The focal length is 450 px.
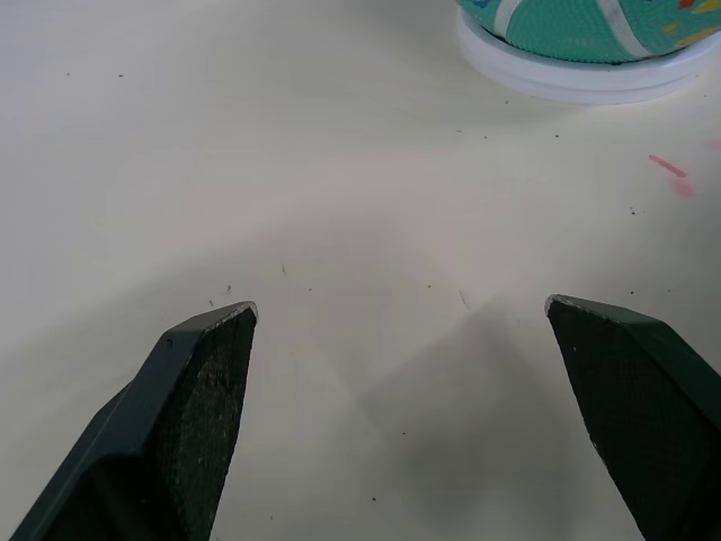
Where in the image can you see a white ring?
(563,81)

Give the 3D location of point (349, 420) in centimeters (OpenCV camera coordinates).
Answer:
(-0.3, 3.8, 11.3)

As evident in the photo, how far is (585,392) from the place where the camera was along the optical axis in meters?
0.086

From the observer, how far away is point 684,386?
2.43 inches

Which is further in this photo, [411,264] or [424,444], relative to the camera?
[411,264]

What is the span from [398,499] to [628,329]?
0.205 ft

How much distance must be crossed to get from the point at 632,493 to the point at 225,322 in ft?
0.249

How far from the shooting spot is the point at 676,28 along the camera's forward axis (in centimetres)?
14.5

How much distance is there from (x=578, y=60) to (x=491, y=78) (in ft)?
0.113

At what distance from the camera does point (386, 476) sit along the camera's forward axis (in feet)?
0.345

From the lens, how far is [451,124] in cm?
17.4

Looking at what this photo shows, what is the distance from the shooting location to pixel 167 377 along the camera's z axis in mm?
64

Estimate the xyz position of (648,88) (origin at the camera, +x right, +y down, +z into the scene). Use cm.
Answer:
(11.1, -7.1, 17.0)

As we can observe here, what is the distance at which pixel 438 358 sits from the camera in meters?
0.121

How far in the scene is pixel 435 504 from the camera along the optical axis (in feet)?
0.329

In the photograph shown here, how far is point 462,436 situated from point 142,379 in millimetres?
76

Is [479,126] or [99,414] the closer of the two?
[99,414]

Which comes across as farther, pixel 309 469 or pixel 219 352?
pixel 309 469
